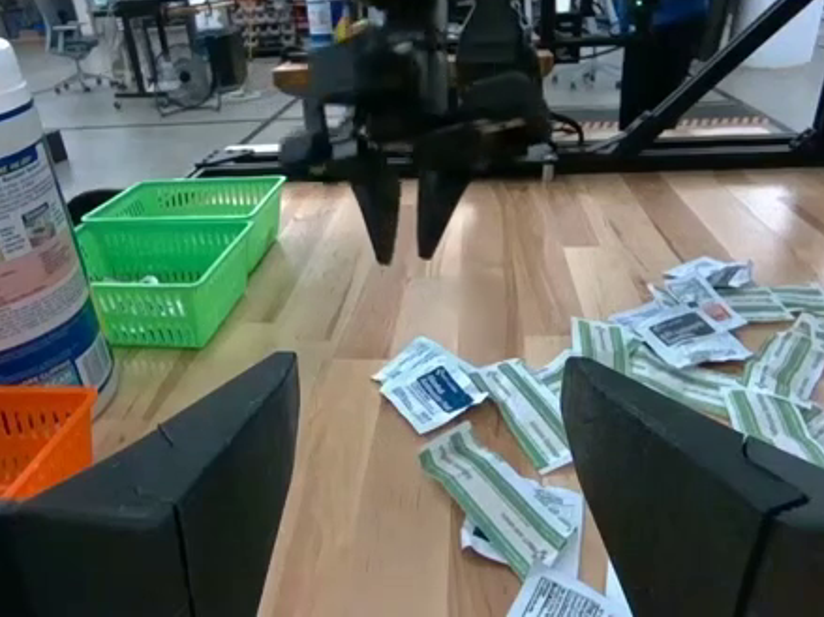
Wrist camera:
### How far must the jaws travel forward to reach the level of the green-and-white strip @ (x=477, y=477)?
157 mm

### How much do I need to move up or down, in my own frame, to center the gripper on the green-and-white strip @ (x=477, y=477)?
Down by 139 mm

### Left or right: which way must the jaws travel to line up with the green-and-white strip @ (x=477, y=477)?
Right

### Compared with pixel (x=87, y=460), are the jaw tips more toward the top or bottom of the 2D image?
Top

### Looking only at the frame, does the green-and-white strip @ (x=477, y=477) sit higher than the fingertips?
No

